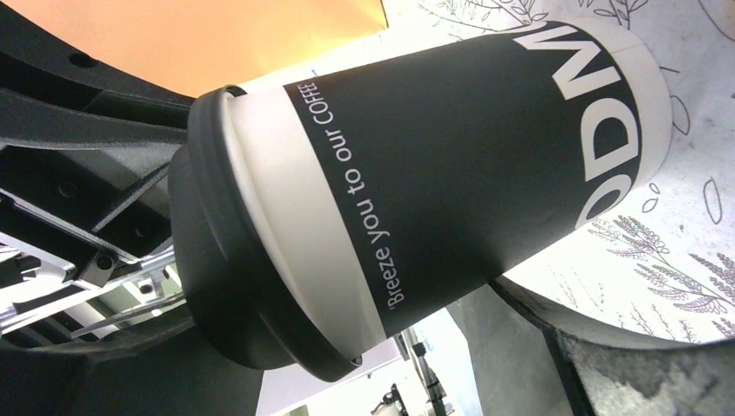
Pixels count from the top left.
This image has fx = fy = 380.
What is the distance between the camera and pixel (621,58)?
0.094 m

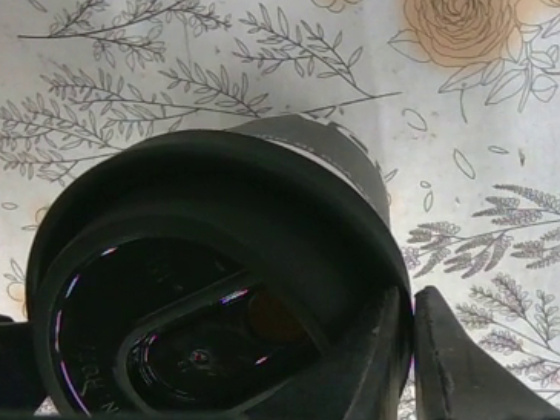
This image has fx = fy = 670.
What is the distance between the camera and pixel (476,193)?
0.244 m

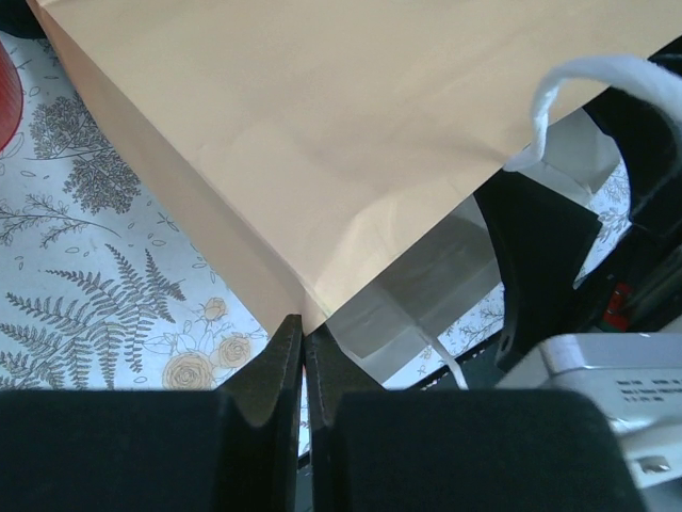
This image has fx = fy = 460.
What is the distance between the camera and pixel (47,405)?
0.032 m

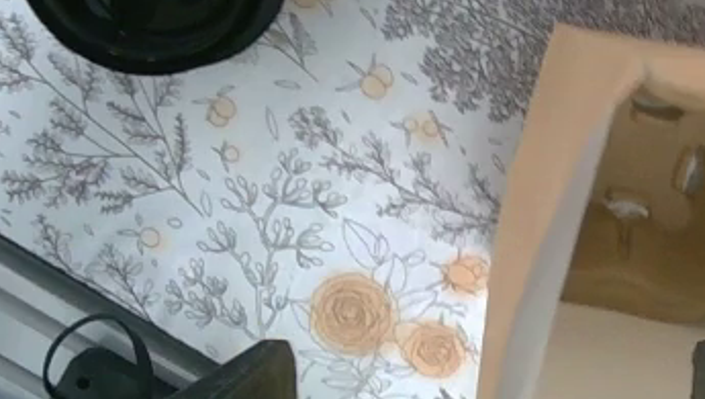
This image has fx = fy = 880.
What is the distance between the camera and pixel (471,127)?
0.383 m

